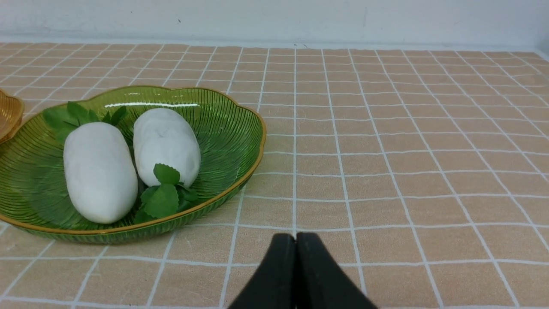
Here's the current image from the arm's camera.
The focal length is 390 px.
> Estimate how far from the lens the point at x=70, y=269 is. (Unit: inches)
Around 11.5 in.
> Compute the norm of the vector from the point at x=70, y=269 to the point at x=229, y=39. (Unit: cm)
It's about 56.8 cm.
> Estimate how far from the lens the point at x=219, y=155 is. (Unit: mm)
Maybe 421 mm.
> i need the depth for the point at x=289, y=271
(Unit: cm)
Close to 9.1 cm.
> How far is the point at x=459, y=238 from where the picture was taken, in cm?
32.8 cm or so.
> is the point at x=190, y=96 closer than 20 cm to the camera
nope
